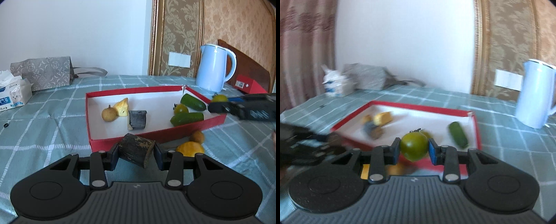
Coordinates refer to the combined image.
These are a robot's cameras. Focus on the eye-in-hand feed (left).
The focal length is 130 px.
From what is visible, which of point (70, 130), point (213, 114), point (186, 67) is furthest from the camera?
point (186, 67)

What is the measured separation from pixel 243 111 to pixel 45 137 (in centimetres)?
31.6

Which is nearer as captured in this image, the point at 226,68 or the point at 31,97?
the point at 31,97

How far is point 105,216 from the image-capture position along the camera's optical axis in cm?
3.8

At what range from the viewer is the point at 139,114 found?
0.751ft

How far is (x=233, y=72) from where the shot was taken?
49.8 cm

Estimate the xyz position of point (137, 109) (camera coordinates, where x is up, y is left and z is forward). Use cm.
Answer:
(1.3, -0.2, 31.5)

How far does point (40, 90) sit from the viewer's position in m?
0.413

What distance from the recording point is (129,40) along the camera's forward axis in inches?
27.81

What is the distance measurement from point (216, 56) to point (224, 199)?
2.142 ft

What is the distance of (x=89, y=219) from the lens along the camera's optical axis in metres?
0.035

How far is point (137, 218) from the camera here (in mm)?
39

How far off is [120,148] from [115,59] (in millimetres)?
724

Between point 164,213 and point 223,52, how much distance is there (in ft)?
2.270

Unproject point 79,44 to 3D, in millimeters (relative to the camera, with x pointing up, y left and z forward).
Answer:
(419, 339, 629)

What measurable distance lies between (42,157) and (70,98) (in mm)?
234

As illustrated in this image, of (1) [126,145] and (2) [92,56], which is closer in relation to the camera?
(1) [126,145]

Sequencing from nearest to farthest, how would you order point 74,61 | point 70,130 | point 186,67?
point 70,130, point 74,61, point 186,67

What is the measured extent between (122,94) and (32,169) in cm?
28.2

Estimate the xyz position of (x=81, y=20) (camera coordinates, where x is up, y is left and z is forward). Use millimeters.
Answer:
(559, 327, 555)

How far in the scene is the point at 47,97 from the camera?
1.200ft

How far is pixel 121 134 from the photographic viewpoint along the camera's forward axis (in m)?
0.227

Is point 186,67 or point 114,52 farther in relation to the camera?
point 186,67
